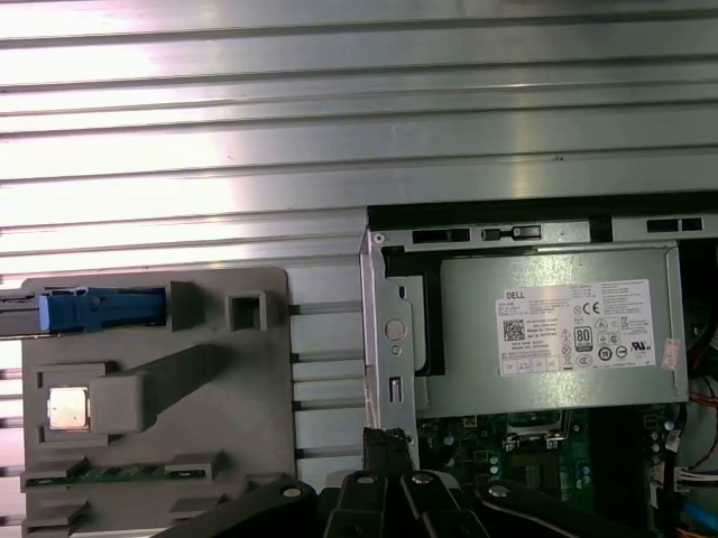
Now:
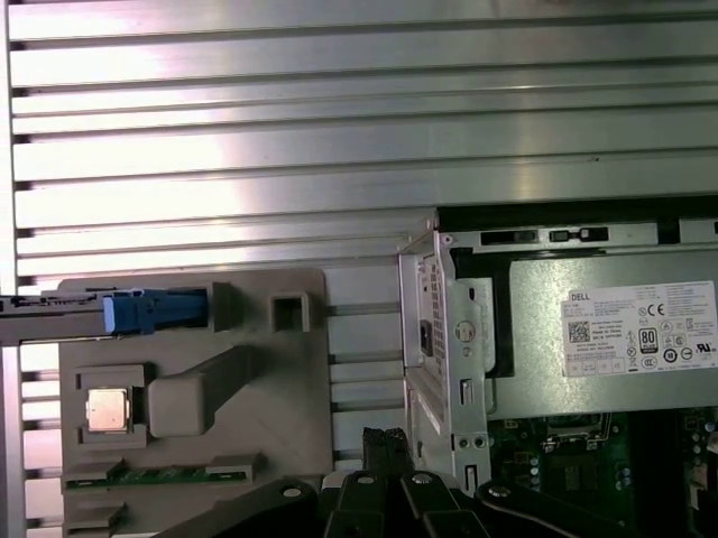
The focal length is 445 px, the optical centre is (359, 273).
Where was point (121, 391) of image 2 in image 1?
[82, 390]
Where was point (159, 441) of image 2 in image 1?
[120, 439]
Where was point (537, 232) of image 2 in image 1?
[469, 231]
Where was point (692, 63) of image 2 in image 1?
[655, 63]
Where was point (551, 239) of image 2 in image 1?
[483, 237]
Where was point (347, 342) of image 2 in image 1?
[309, 341]
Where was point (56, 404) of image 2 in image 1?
[20, 402]
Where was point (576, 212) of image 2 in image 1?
[510, 210]
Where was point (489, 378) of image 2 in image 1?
[422, 376]
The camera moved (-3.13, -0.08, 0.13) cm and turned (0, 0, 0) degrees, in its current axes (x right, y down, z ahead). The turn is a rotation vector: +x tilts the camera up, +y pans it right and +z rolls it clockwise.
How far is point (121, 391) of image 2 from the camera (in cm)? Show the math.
In image 1: (82, 390)
Lens distortion: small
With the camera's turn undone = (82, 390) rotated by (0, 0, 0) degrees = (82, 390)
Disparity in x = 82 − 121 = -39 px
Pixels from centre = 82 − 359 = -277 px
Depth = (focal length × move right − pixels from centre × move ahead) ÷ disparity = (445 × (-3.13) − (-277) × 0.13) ÷ (-39) = (-1392.85 − (-36.01)) ÷ (-39) = -1356.84 ÷ (-39) = 34.8 cm
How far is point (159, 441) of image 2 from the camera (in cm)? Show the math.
In image 1: (120, 439)
Lens distortion: small
With the camera's turn undone = (120, 439) rotated by (0, 0, 0) degrees = (120, 439)
Disparity in x = 120 − 159 = -39 px
Pixels from centre = 120 − 359 = -239 px
Depth = (focal length × move right − pixels from centre × move ahead) ÷ disparity = (445 × (-3.13) − (-239) × 0.13) ÷ (-39) = (-1392.85 − (-31.07)) ÷ (-39) = -1361.78 ÷ (-39) = 34.9 cm
